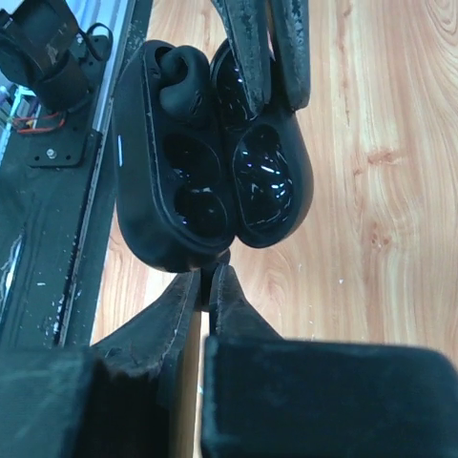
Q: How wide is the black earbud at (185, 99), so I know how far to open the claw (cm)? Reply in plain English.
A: The width of the black earbud at (185, 99) is 1.1 centimeters.
